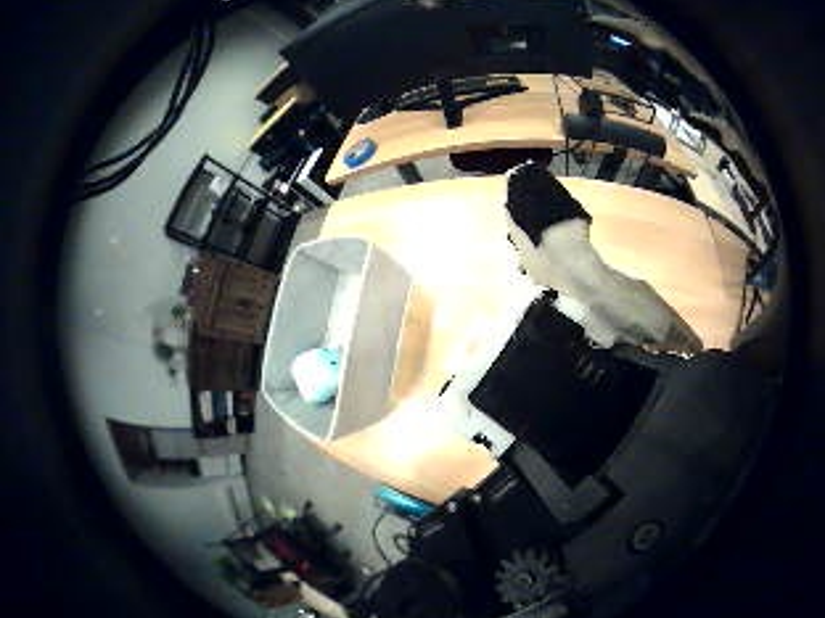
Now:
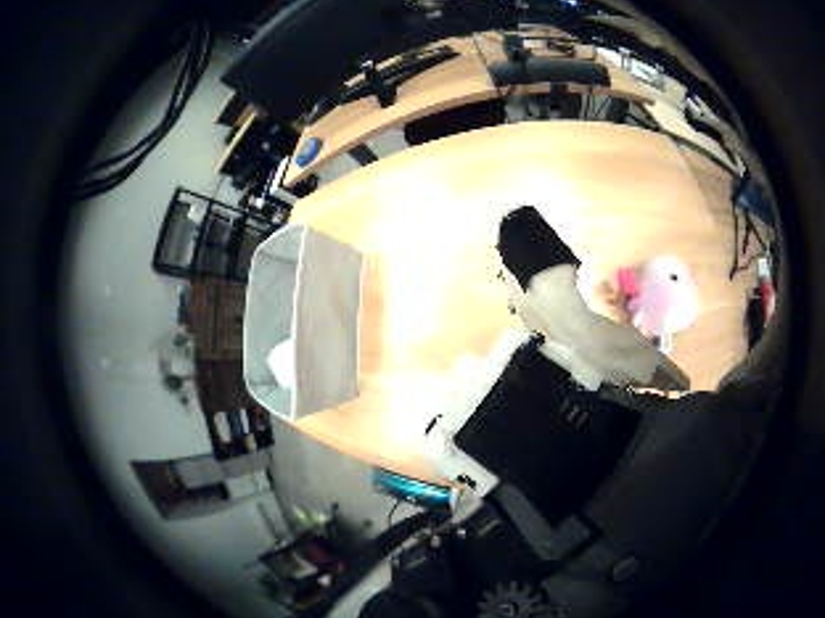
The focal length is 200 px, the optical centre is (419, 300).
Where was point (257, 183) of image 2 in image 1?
[285, 168]
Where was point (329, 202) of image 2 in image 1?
[374, 211]
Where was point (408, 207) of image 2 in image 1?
[464, 239]
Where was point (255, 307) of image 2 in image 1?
[285, 308]
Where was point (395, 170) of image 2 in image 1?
[452, 196]
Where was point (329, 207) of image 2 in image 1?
[374, 217]
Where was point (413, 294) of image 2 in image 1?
[461, 328]
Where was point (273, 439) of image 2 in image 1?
[254, 426]
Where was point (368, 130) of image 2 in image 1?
[431, 148]
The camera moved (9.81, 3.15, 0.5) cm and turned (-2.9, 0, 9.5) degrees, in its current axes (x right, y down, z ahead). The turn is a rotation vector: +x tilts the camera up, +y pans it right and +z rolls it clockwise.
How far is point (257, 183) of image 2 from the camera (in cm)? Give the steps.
Same point in image 1: (285, 168)
Lens distortion: too large to triangulate
Estimated depth ≈ 178.3 cm
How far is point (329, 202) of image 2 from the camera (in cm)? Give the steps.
Same point in image 1: (374, 211)
Lens distortion: too large to triangulate
Estimated depth ≈ 53.8 cm
